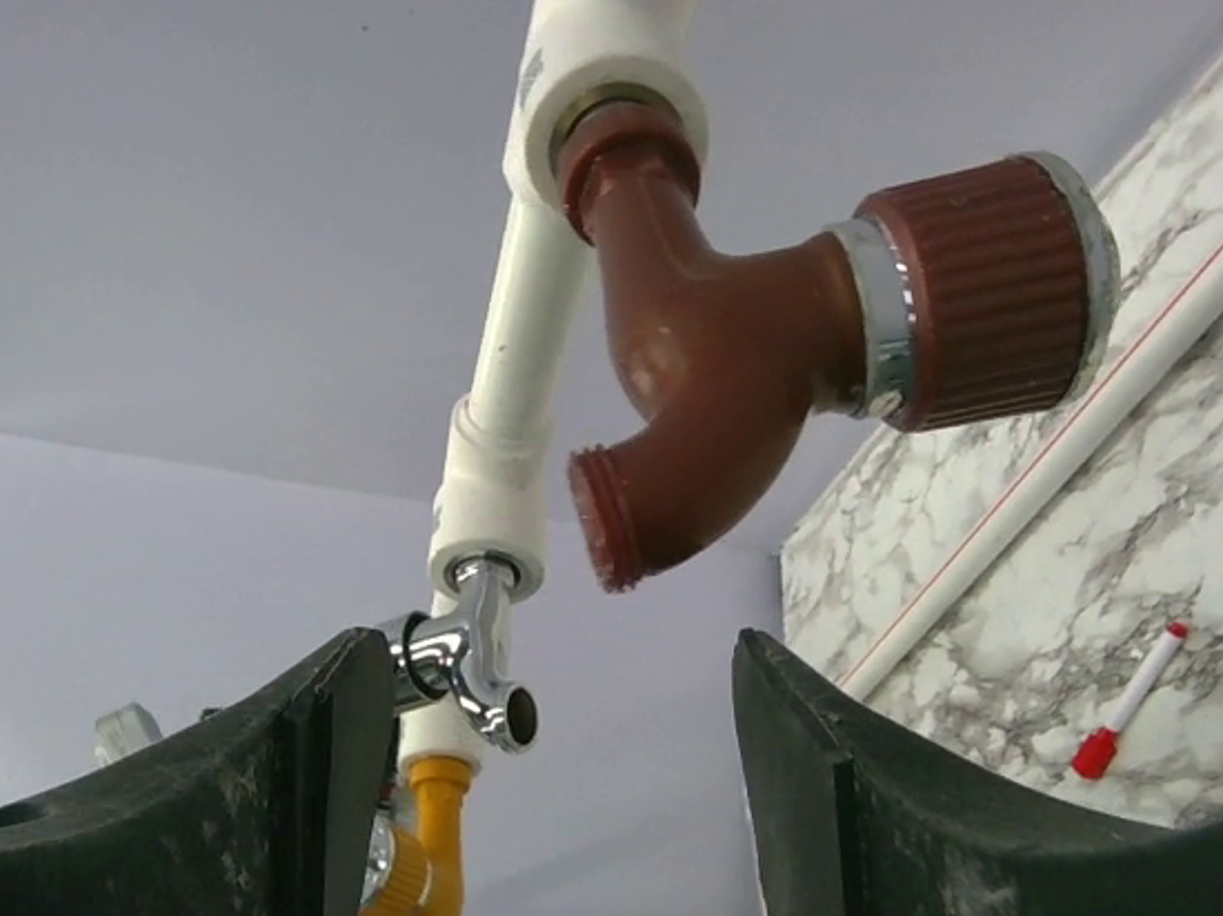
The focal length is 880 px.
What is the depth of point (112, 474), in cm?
91.9
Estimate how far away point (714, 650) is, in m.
1.01
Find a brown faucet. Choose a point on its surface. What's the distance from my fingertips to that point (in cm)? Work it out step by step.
Where the fingertips would meet: pixel (559, 654), depth ≈ 14.9 cm
Brown faucet: pixel (955, 305), depth ≈ 11.3 cm
Ahead = object depth - fingertip depth = 11.3 - 14.9 = -3.6 cm
Right of the fingertips ≈ 5.3 cm
Down from the fingertips ≈ -5.0 cm
Total distance = √(ahead² + right² + down²) = √((-3.6)² + 5.3² + (-5.0)²) = 8.1 cm
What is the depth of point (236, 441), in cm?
90.4
